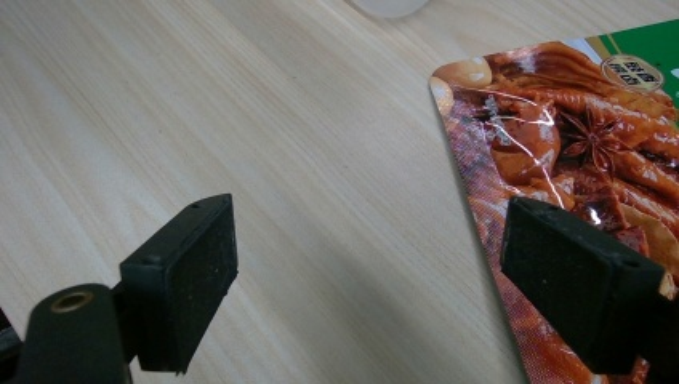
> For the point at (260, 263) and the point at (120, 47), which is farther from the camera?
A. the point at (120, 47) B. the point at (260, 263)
A
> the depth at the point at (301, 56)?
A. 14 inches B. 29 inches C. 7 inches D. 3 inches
C
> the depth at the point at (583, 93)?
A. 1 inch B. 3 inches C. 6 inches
C
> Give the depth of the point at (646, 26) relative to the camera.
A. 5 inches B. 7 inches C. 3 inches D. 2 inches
B
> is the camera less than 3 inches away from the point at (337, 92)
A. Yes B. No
B
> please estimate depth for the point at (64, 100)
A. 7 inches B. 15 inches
A
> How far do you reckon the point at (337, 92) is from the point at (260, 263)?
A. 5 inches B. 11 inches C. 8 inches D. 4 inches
D
